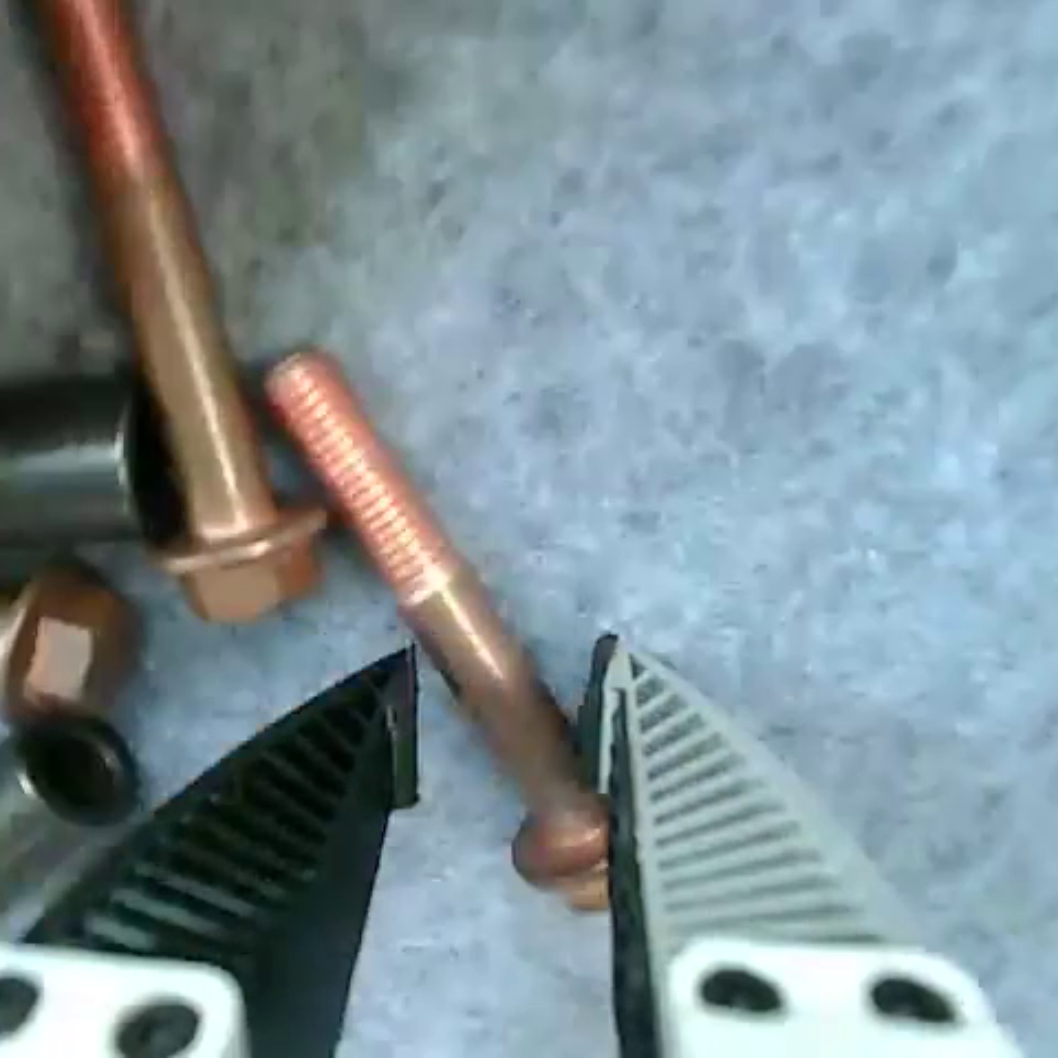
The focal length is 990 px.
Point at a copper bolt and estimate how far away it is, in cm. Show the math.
Location: (563, 843)
Opposite edges: (307, 351), (599, 902)
Apparent size = √((599 - 307)² + (902 - 351)²) = 624 px
True size ≈ 7.5 cm
Distance from the camera = focal length × true size / apparent size = 990 × 7.5 / 624 = 11.9 cm
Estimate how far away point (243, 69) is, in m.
0.095
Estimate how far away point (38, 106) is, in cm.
9.4
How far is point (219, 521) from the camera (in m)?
0.100
